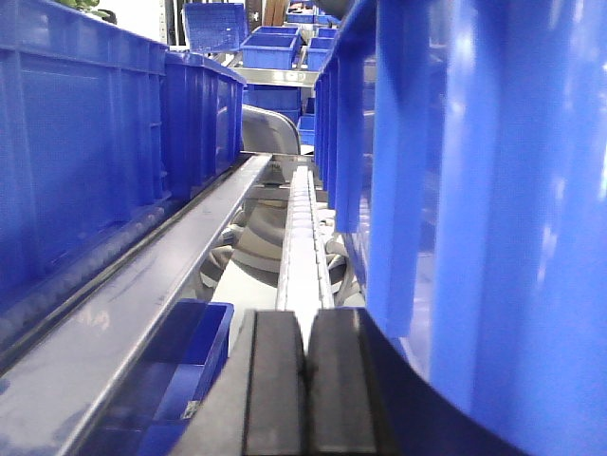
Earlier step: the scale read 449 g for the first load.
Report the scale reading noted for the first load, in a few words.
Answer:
449 g
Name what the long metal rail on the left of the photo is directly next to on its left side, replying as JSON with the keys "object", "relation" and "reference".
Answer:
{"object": "metal rail", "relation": "next to", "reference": "blue plastic bin"}
Where along the depth axis is the spot at column 244, row 406, counting from the camera? Reply in plain English.
Answer:
The depth is 7.7 cm.
So which is further, the spot at column 456, row 324 or the spot at column 380, row 247? Reply in plain English.
Answer:
The spot at column 380, row 247 is the farther one.
For the bin at column 493, row 190 and the spot at column 109, row 378, which is farther from the camera? Reply in plain English.
Answer:
It would be the spot at column 109, row 378.
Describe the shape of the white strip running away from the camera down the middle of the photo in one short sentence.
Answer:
It is long, straight and narrow.
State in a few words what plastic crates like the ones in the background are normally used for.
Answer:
Storing and carrying items
